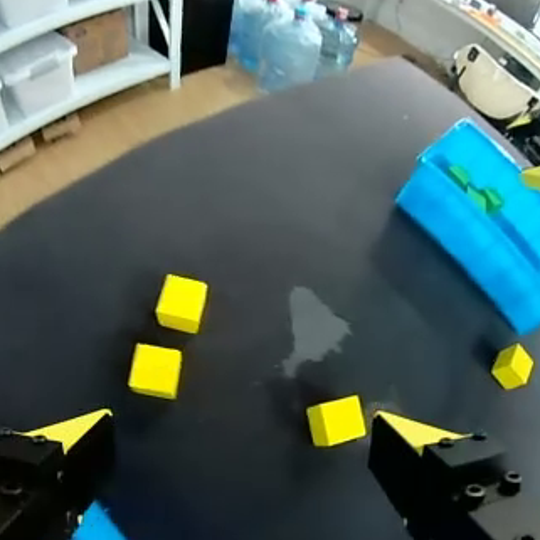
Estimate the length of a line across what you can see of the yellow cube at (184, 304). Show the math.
Real span ≈ 3.1 cm
Endpoints: (160, 298), (202, 309)
Apparent span = √((202 - 160)² + (309 - 298)²) = 43 px
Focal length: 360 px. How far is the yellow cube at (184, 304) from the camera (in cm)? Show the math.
Distance from the camera = focal length · real span / apparent span = 360 · 3.1 / 43 = 26.0 cm
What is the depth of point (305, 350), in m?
0.28
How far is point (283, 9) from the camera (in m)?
1.30
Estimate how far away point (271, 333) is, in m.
0.28
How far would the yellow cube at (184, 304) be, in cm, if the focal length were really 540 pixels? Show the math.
Distance from the camera = focal length · real span / apparent span = 540 · 3.1 / 43 = 38.9 cm
